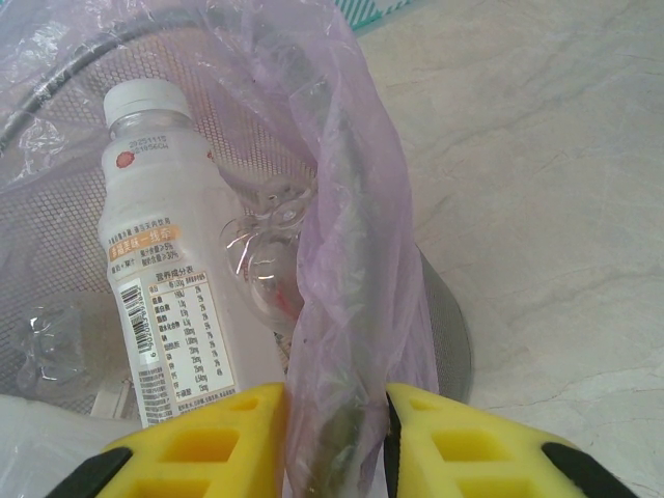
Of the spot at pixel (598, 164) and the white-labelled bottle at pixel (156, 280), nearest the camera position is the white-labelled bottle at pixel (156, 280).
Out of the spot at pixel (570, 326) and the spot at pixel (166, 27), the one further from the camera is the spot at pixel (570, 326).
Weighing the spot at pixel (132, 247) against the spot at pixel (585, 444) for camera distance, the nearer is the spot at pixel (132, 247).
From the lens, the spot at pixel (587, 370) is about 295 millimetres away.
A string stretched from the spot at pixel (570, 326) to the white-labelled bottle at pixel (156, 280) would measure 295 millimetres.
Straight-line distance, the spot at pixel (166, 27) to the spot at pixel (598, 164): 332 millimetres.
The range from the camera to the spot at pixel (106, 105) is 200 millimetres.
